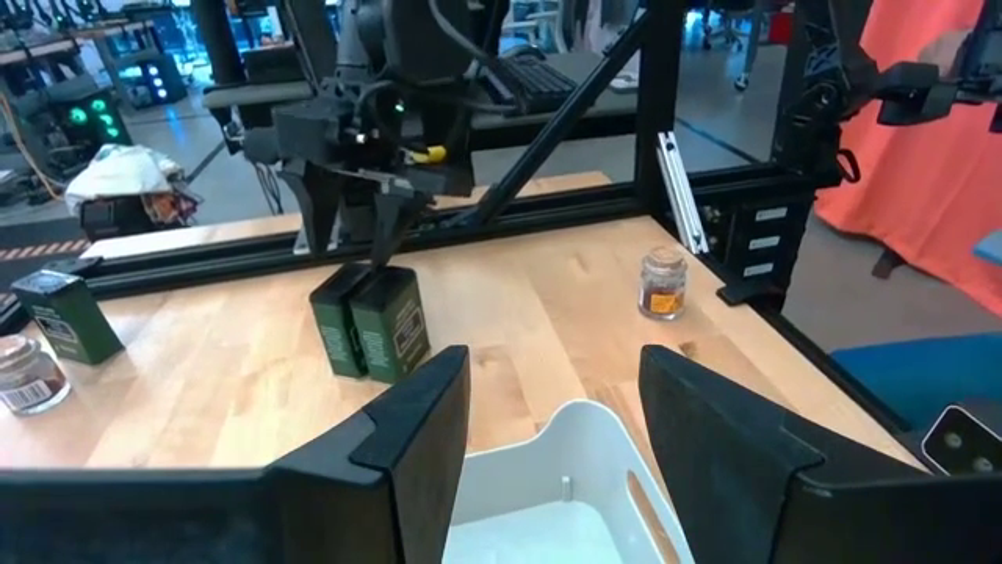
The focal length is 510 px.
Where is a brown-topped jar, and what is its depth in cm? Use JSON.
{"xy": [33, 381], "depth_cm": 40.8}
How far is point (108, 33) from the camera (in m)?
4.028
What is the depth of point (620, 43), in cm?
55.4
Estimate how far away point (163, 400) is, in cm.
42.0
